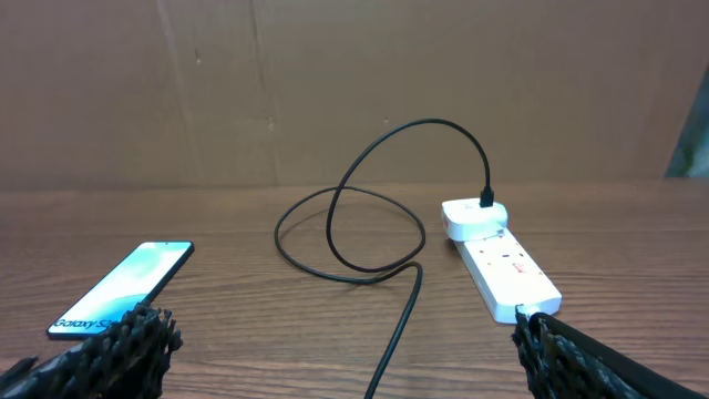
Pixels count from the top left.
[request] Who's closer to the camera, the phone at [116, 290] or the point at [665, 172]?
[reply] The phone at [116, 290]
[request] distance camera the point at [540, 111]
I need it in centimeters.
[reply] Around 56.0 cm
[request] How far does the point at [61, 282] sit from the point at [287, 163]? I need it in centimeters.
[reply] Around 35.0 cm
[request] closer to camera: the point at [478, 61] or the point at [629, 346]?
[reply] The point at [629, 346]
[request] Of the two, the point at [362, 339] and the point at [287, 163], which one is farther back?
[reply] The point at [287, 163]
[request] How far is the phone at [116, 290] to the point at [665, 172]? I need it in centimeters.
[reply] Around 81.0 cm
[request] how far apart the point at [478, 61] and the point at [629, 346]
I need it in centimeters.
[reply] Around 40.7 cm
